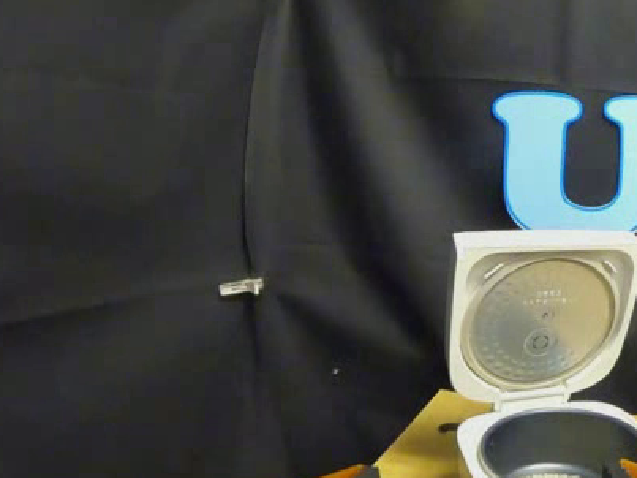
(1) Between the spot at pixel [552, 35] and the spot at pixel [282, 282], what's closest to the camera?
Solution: The spot at pixel [552, 35].
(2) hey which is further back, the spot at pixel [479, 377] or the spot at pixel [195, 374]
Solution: The spot at pixel [195, 374].
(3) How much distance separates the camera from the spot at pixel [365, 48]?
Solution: 37.6 inches.
